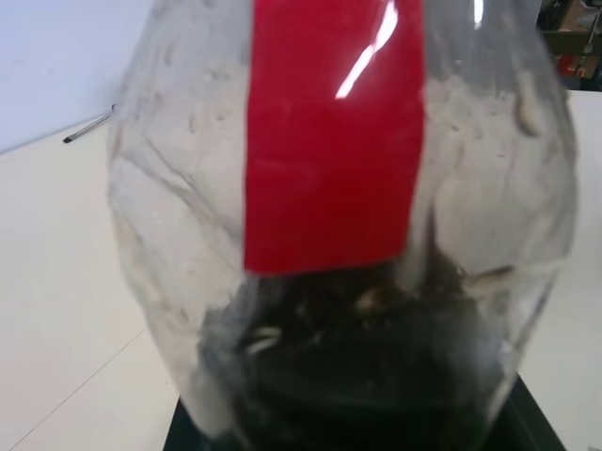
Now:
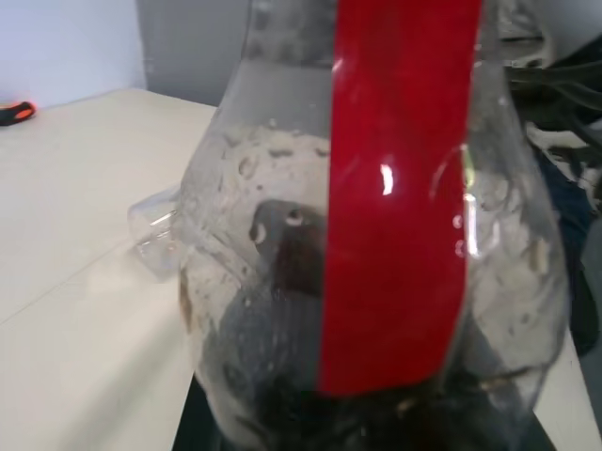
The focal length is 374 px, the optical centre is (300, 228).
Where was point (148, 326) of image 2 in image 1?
hidden
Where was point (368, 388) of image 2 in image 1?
on the gripper
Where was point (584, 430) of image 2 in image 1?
out of view
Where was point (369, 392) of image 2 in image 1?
on the gripper
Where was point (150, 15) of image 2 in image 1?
out of view
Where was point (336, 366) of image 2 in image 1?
on the gripper
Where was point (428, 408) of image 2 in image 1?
on the gripper
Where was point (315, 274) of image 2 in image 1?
on the gripper
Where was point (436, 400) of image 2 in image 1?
on the gripper
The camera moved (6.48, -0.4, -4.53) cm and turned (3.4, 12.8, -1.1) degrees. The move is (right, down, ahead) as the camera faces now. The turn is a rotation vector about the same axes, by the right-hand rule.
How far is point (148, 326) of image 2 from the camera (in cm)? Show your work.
Same point in image 1: hidden, so can't triangulate
Depth ~ 28.2 cm
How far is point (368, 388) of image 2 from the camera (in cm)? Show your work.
Same point in image 1: it moves with the camera, so can't triangulate
Depth ~ 7.5 cm
